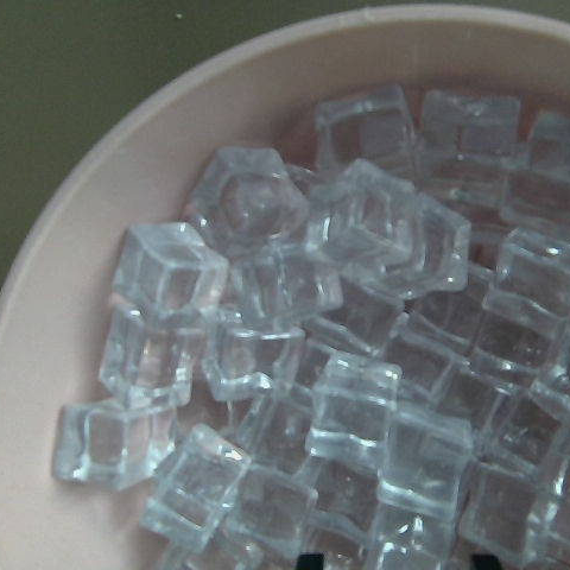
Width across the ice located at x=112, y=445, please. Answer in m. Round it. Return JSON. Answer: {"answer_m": 0.03}
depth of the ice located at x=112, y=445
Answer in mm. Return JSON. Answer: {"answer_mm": 144}
